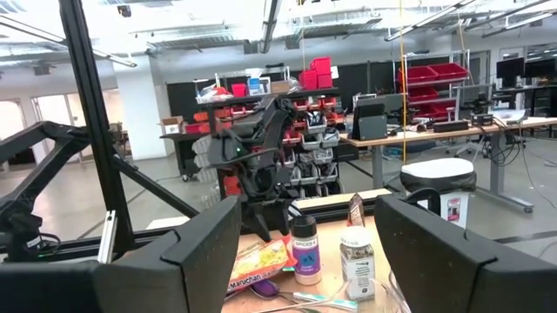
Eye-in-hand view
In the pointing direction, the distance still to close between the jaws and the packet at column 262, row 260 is 0.311 m.
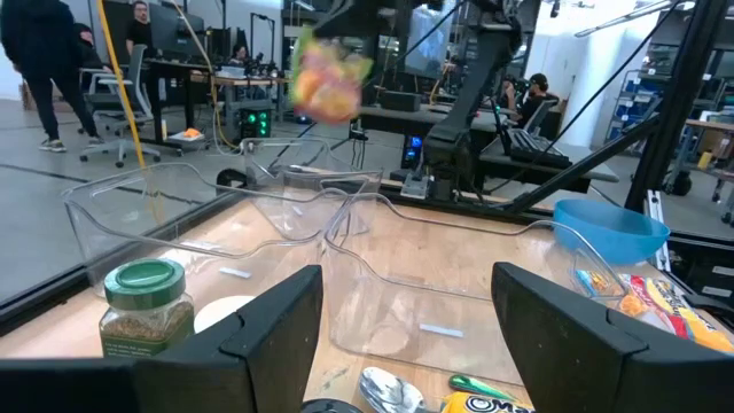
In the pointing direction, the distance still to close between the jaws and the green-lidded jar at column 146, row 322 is 0.095 m.
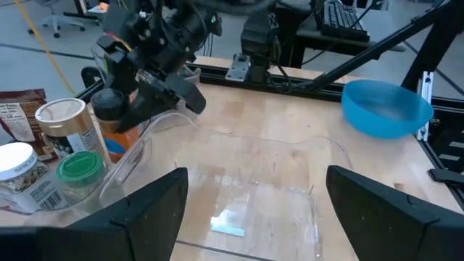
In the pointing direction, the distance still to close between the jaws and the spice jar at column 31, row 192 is 0.123 m.
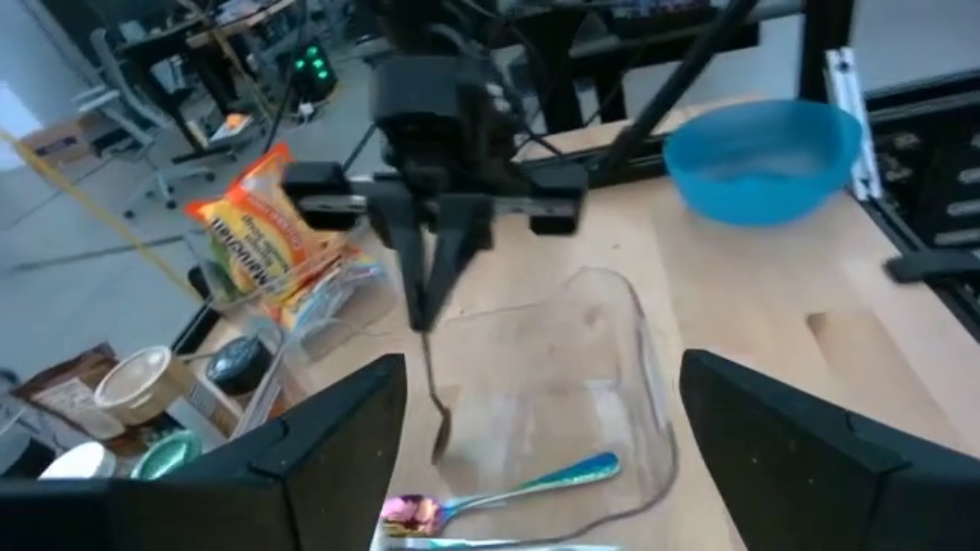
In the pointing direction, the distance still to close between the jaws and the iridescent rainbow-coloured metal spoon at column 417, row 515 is 0.160 m.
